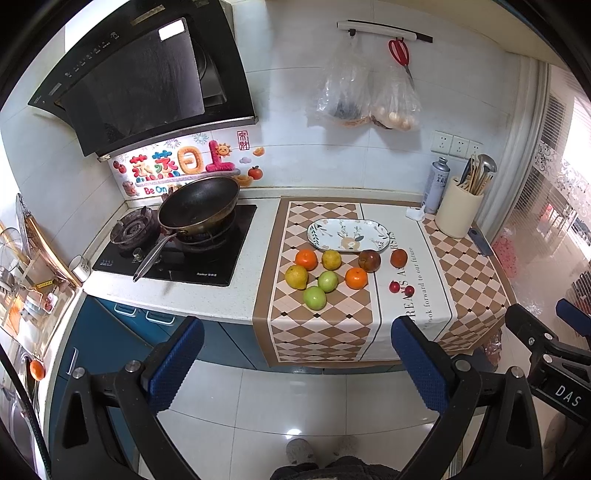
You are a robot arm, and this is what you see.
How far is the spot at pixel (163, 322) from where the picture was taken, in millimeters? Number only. 643
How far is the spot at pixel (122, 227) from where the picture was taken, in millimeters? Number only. 815
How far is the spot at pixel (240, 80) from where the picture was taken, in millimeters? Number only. 496
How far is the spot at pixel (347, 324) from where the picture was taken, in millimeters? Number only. 536
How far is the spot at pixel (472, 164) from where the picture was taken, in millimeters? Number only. 583
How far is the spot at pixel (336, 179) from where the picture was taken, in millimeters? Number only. 868
